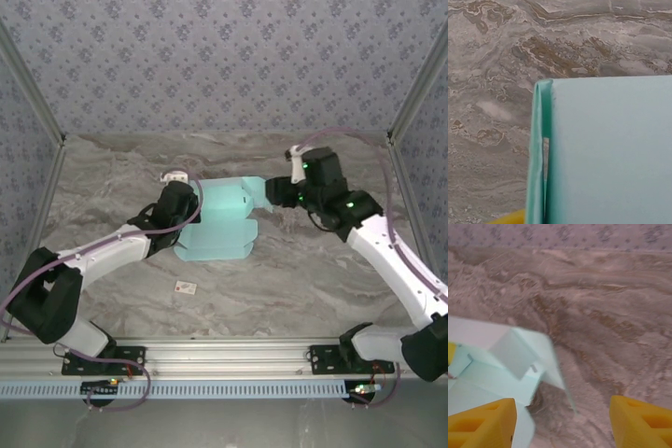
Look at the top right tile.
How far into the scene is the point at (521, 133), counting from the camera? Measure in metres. 0.253 m
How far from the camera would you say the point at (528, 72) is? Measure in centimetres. 28.6 cm
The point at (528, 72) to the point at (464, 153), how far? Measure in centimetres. 10.0 cm
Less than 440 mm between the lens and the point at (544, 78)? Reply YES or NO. YES
